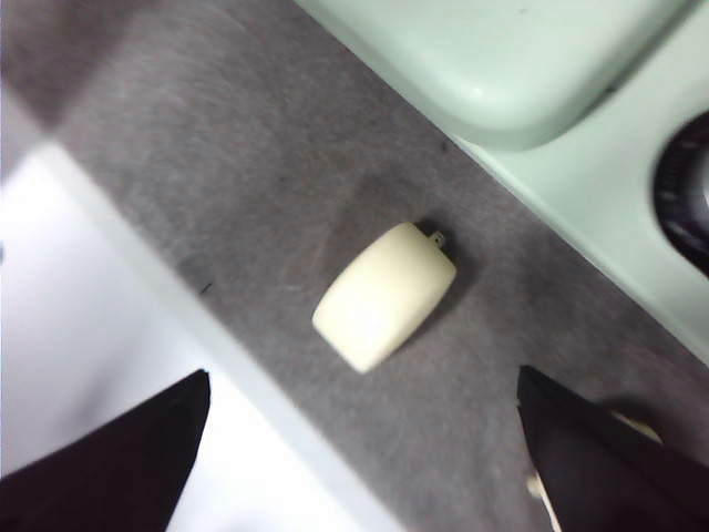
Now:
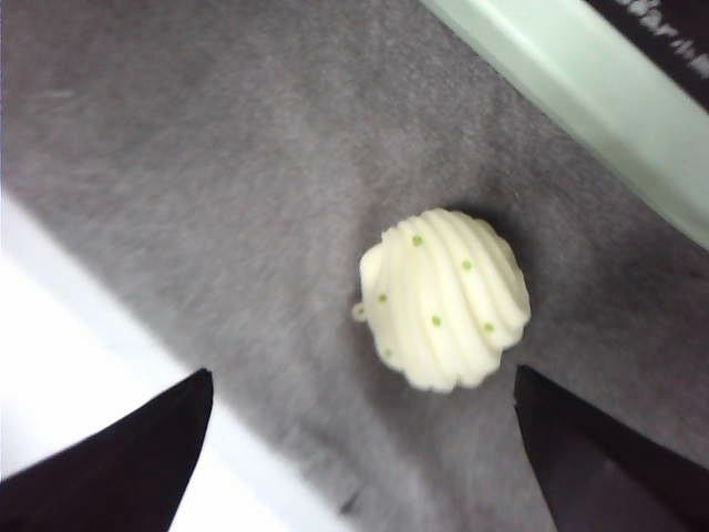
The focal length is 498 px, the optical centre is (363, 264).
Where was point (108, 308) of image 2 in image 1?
[326, 454]
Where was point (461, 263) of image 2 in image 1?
hidden
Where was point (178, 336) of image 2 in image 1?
[380, 482]
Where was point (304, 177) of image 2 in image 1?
[483, 364]
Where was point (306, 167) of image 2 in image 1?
[485, 356]
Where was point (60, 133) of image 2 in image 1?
[293, 317]
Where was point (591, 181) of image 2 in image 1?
out of view
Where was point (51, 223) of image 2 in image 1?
[285, 384]
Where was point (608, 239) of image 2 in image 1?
out of view
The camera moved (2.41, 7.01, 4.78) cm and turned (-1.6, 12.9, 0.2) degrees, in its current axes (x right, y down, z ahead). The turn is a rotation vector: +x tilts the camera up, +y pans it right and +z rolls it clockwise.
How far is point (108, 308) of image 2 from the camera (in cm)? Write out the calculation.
In image 1: (326, 454)
Lens distortion: small
Corrected for the turn = (326, 454) rotated by (1.6, -12.9, -0.2) degrees = (211, 446)
Parallax in y = 446 - 308 = 138 px
Pixels from centre = 446 - 264 = 182 px
Depth = (focal length * move down - pixels from centre * move ahead) / parallax = (498 * 7.01 - 182 * 4.78) / 138 = (3490.98 - 869.96) / 138 = 2621.02 / 138 = 19.0 cm
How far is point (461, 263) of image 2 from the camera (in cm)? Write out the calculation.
In image 1: hidden, so can't triangulate
Estimated depth: about 15.1 cm
